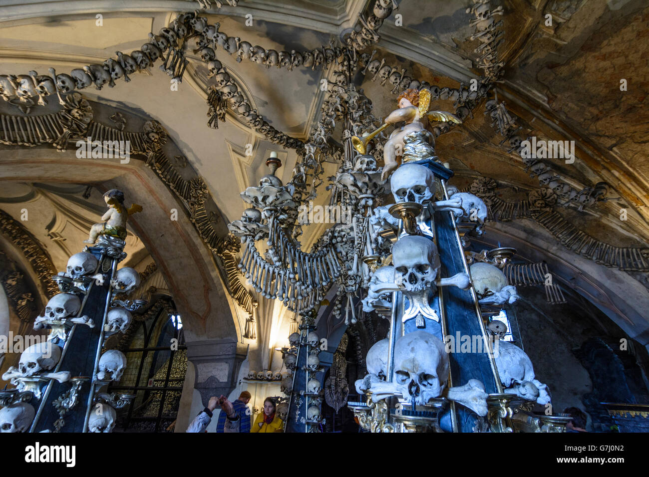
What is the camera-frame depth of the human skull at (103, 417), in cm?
169.9
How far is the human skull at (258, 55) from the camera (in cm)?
294.7
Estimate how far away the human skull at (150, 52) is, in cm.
262.3
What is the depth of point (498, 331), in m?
1.52
